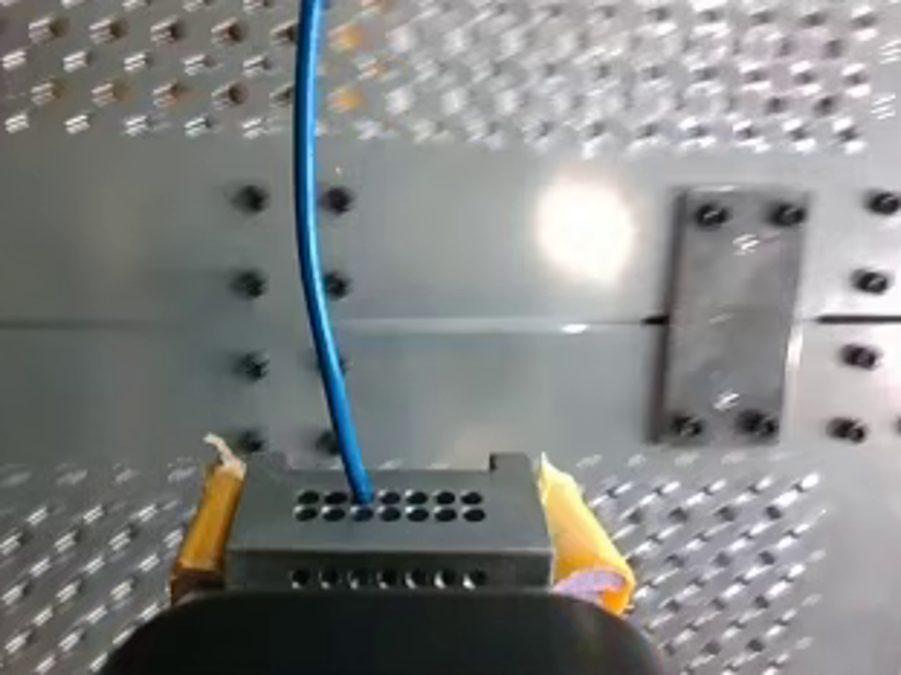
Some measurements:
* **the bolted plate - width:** 5.1cm
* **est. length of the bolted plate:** 9.8cm
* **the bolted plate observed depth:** 33.7cm
